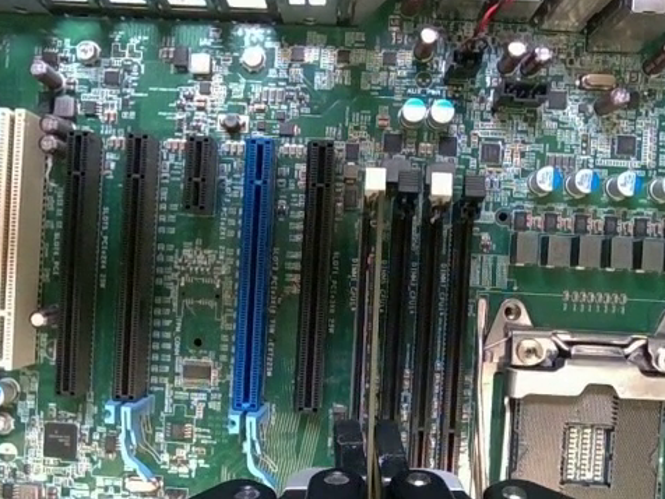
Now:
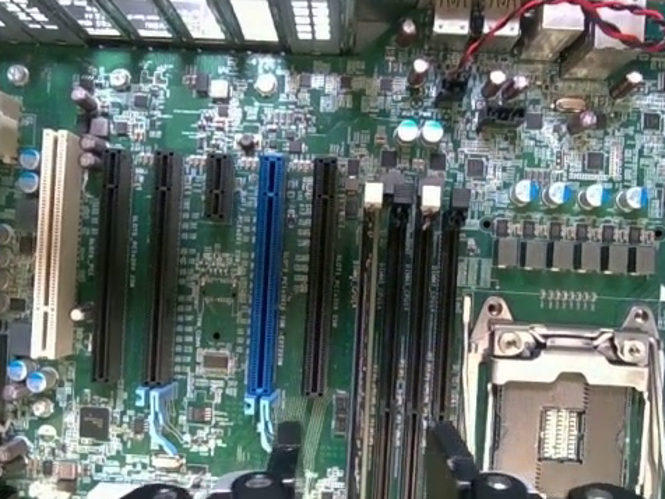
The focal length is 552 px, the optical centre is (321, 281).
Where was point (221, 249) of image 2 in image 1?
[203, 245]
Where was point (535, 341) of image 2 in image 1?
[558, 349]
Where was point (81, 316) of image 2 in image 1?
[44, 321]
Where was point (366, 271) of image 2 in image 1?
[368, 269]
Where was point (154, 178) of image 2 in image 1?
[126, 164]
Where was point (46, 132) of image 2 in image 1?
[2, 111]
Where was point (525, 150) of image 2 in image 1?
[547, 133]
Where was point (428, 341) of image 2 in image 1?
[436, 349]
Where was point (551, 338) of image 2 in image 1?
[576, 346]
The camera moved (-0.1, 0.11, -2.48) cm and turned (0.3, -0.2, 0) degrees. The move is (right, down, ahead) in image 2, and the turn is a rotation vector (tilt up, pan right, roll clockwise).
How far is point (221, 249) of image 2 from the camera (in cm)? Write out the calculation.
Same point in image 1: (203, 245)
Lens distortion: small
Without the rotation = (203, 245) rotated by (-0.3, 0.2, 0) degrees = (205, 248)
Parallax in x = 205 − 221 = -16 px
Pixels from centre = 205 − 321 = -116 px
Depth = (focal length × move right − pixels from centre × move ahead) / parallax = (552 × (-0.1) − (-116) × (-2.48)) / (-16) = (-55.2 − 287.68) / (-16) = -342.88 / (-16) = 21.4 cm
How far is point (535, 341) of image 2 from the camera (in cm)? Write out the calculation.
Same point in image 1: (558, 349)
Lens distortion: small
Without the rotation = (558, 349) rotated by (-0.3, 0.2, 0) degrees = (560, 352)
Parallax in x = 560 − 535 = 25 px
Pixels from centre = 560 − 321 = 239 px
Depth = (focal length × move right − pixels from centre × move ahead) / parallax = (552 × (-0.1) − 239 × (-2.48)) / 25 = (-55.2 − (-592.72)) / 25 = 537.52 / 25 = 21.5 cm
